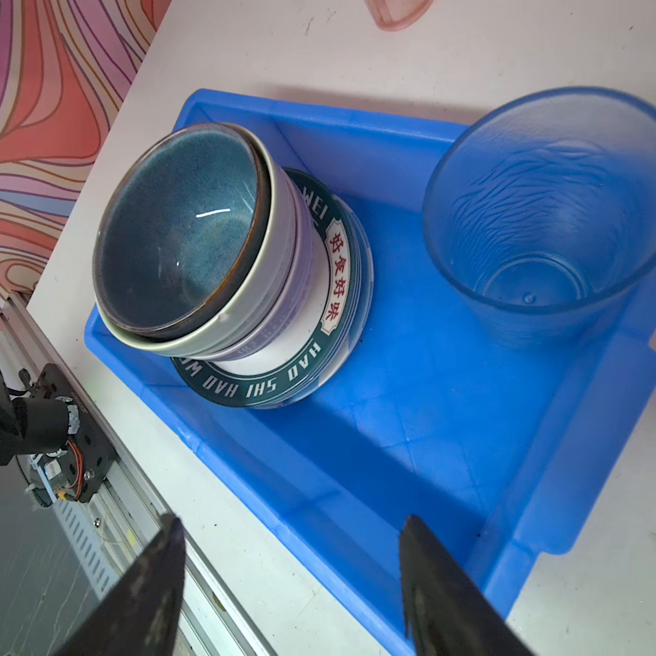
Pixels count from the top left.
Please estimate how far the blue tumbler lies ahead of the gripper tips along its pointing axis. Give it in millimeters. 147mm
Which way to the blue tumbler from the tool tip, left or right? right
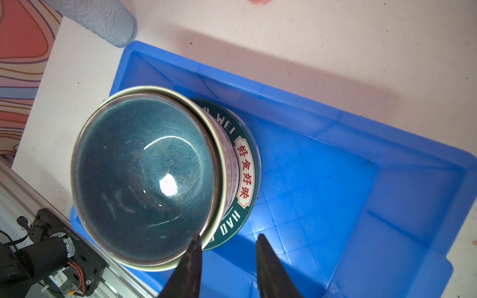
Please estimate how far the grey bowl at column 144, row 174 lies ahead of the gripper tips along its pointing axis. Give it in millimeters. 108mm
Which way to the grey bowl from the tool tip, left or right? left
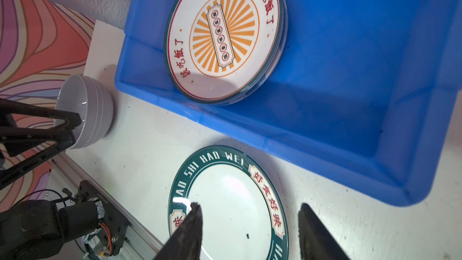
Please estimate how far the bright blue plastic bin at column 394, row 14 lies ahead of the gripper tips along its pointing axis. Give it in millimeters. 160mm
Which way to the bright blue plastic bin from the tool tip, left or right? right
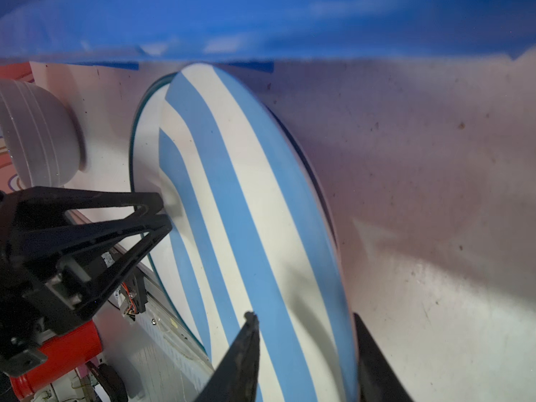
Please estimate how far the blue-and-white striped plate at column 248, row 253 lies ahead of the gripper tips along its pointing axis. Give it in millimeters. 43mm
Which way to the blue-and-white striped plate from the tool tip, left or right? left
